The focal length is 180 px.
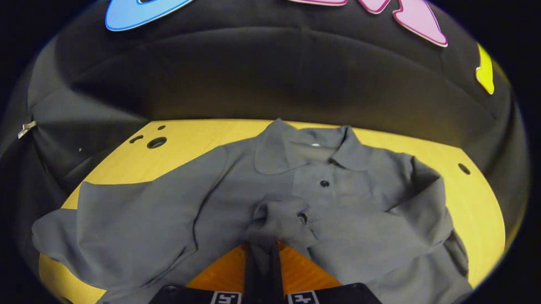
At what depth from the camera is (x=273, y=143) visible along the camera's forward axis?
33.6 cm

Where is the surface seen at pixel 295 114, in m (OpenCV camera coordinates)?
(0.060, -0.099, 0.409)

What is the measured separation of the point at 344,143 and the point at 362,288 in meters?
0.310

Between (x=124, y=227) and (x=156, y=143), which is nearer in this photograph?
(x=124, y=227)

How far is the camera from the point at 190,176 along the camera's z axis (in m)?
0.257

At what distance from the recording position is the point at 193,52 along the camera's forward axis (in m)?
0.275

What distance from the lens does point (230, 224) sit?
0.611 feet

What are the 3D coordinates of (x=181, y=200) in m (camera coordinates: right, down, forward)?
(-0.117, 0.071, 0.207)

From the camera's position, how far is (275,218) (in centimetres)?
18.7

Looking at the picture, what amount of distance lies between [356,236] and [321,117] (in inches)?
12.37

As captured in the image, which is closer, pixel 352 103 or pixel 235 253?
pixel 235 253

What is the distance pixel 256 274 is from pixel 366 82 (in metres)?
0.390

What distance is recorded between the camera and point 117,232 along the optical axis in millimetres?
143

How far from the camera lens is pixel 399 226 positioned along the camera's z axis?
0.157 m

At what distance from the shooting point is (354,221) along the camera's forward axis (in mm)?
184

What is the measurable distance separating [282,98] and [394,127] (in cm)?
30.6

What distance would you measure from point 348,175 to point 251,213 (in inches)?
6.79

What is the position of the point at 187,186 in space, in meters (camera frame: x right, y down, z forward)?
(-0.120, 0.056, 0.234)

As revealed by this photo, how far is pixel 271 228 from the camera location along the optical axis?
173 mm

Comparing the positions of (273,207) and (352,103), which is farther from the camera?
(352,103)

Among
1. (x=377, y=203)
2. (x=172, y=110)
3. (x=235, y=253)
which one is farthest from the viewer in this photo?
(x=172, y=110)

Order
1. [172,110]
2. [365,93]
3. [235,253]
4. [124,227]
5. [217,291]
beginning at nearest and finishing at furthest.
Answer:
[217,291]
[235,253]
[124,227]
[365,93]
[172,110]

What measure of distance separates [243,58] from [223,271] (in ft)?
1.162
